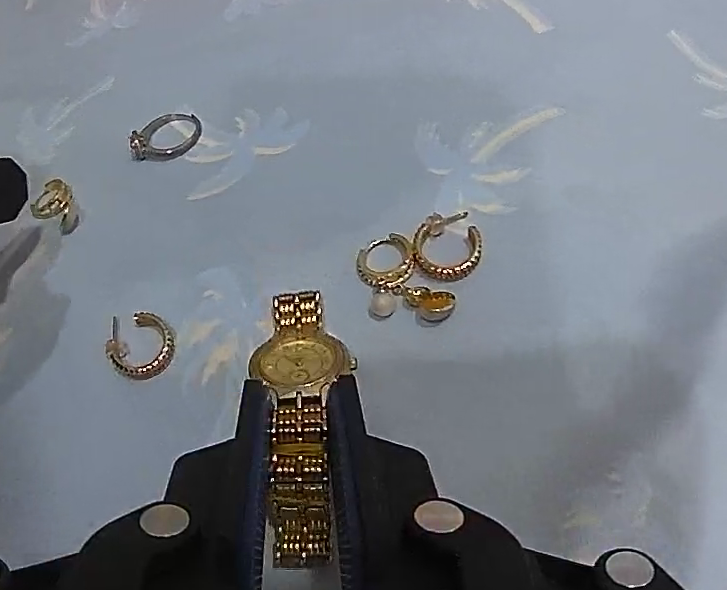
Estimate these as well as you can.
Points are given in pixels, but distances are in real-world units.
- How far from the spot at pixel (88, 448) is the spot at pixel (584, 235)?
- ~0.139 m
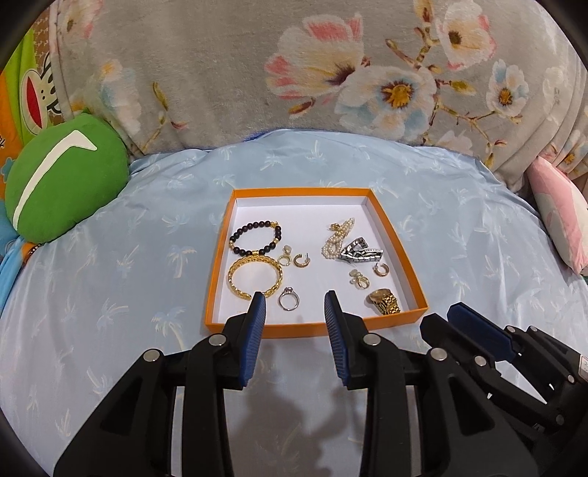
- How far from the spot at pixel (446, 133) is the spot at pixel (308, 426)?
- ~0.609 m
